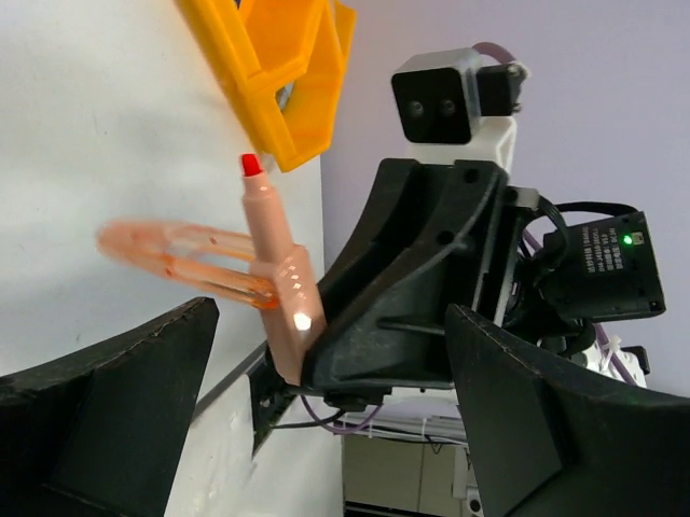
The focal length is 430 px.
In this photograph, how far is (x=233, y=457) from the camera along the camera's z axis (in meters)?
0.453

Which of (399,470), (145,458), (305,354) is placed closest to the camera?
(145,458)

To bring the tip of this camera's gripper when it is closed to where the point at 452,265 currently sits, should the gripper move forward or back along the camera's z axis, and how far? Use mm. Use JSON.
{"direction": "forward", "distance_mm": 39}

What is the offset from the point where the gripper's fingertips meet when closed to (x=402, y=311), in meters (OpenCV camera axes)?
(0.029, 0.003, 0.019)

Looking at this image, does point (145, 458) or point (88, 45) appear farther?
point (88, 45)

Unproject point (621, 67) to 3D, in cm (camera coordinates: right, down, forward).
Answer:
(42.8, -30.2, 64.8)

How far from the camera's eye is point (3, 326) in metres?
0.217

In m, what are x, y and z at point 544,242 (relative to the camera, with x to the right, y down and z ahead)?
(0.118, -0.012, 0.248)

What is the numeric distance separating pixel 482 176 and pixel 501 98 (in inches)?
1.98

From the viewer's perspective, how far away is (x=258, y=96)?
0.423 meters

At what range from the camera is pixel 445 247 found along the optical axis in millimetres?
171

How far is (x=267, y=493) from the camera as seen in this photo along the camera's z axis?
0.558m

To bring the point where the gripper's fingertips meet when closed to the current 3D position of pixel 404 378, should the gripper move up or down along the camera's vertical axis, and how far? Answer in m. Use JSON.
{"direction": "down", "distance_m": 0.030}

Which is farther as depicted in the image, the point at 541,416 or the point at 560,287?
the point at 560,287

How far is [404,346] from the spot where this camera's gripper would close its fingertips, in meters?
0.042

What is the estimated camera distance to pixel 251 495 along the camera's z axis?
509 millimetres

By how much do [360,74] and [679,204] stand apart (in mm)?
560

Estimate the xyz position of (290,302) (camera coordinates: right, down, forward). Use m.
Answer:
(-0.017, 0.012, 0.129)

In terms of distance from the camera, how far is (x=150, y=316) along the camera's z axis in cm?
32.7

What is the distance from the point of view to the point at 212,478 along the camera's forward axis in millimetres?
413

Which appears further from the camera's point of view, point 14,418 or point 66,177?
point 66,177

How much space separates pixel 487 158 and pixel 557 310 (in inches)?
3.97

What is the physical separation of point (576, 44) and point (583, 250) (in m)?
0.587

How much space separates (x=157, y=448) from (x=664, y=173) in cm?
80.0

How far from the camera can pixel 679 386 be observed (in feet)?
2.310

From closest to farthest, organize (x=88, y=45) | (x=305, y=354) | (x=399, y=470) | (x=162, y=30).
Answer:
1. (x=305, y=354)
2. (x=88, y=45)
3. (x=162, y=30)
4. (x=399, y=470)

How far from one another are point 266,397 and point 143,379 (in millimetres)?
430
